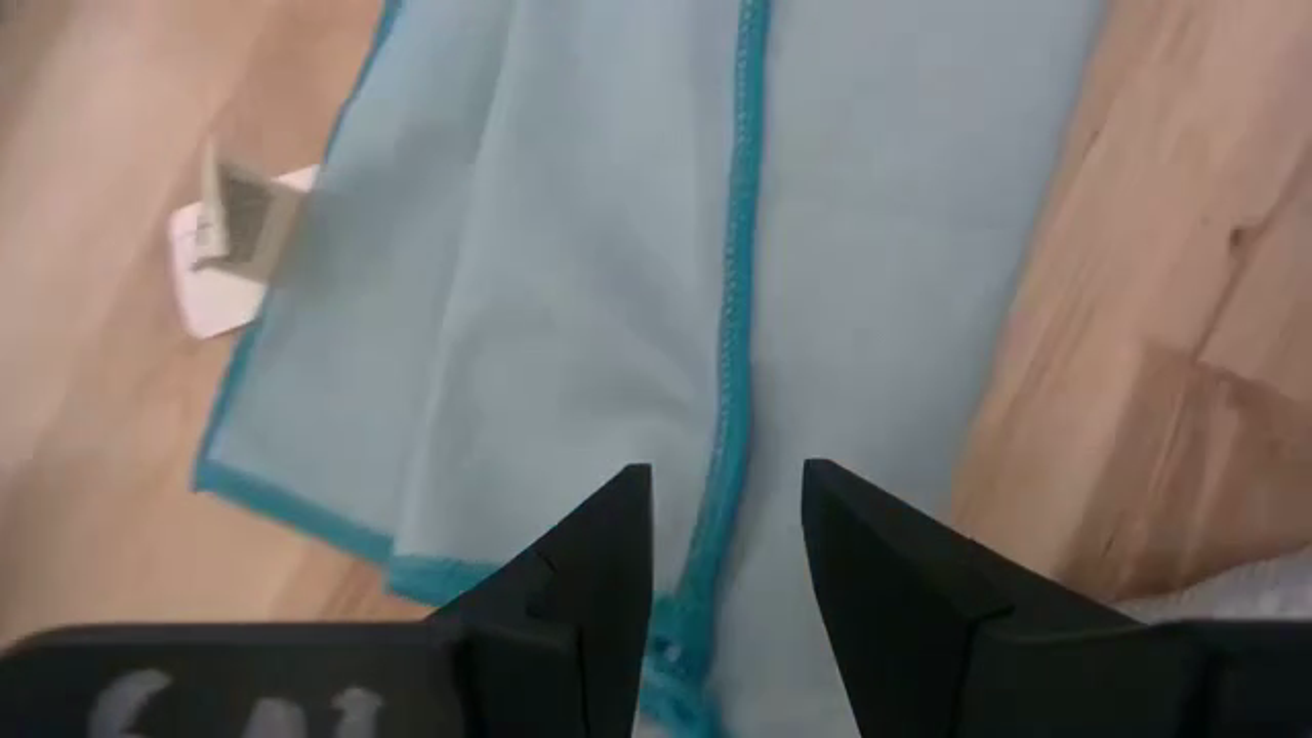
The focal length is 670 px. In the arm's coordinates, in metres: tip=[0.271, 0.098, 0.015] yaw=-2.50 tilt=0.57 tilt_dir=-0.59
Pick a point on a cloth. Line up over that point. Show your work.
Cloth: at (495, 349)
Spot straight below the gripper: (738, 492)
Error right in the picture ≈ -0.054 m
Error up in the picture ≈ 0.031 m
Picture right, in the arm's axes = (cos(yaw), sin(yaw)) = (cos(-2.50), sin(-2.50)) = (-0.801, -0.598)
Picture up, in the arm's axes = (-sin(yaw), cos(yaw)) = (0.598, -0.801)
Move = error right × picture right + error up × picture up = -0.054 × (-0.801, -0.598) + 0.031 × (0.598, -0.801) = (0.062, 0.007) m
Target = tip + move = (0.271, 0.098) + (0.062, 0.007) = (0.333, 0.105) m
Length of the move = √(0.062² + 0.007²) = 0.062 m
Lined up before moving (within 0.02 m)? 0.062 ≥ 0.02, so no
